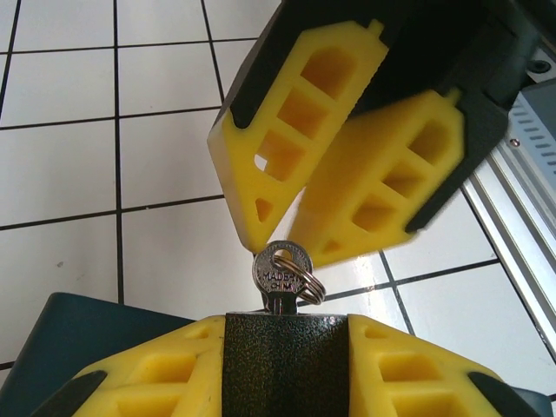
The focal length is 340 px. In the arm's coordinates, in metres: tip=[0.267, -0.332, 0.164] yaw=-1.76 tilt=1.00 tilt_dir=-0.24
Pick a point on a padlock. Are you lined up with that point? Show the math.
Padlock: pixel (285, 368)
Spot straight below the gripper: (281, 335)
Error right in the picture ≈ 0.001 m
Error up in the picture ≈ -0.009 m
Picture right, in the arm's axes = (cos(yaw), sin(yaw)) = (cos(-1.76), sin(-1.76)) = (-0.188, -0.982)
Picture up, in the arm's axes = (-sin(yaw), cos(yaw)) = (0.982, -0.188)
Move = error right · picture right + error up · picture up = 0.001 · (-0.188, -0.982) + (-0.009) · (0.982, -0.188) = (-0.009, 0.001) m
New position = tip + move = (0.267, -0.332) + (-0.009, 0.001) = (0.258, -0.331) m
Distance to move = √((-0.009)² + 0.001²) = 0.009 m
Lined up (within 0.02 m)? 0.009 < 0.02, so yes
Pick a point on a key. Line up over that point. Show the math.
Key: pixel (282, 270)
Spot straight below the gripper: (281, 335)
Error right in the picture ≈ 0.000 m
Error up in the picture ≈ 0.016 m
Picture right, in the arm's axes = (cos(yaw), sin(yaw)) = (cos(-1.76), sin(-1.76)) = (-0.188, -0.982)
Picture up, in the arm's axes = (-sin(yaw), cos(yaw)) = (0.982, -0.188)
Move = error right · picture right + error up · picture up = 0.000 · (-0.188, -0.982) + 0.016 · (0.982, -0.188) = (0.016, -0.003) m
New position = tip + move = (0.267, -0.332) + (0.016, -0.003) = (0.283, -0.335) m
Distance to move = √(0.016² + (-0.003)²) = 0.016 m
Lined up before the move (within 0.02 m)? 0.016 < 0.02, so yes
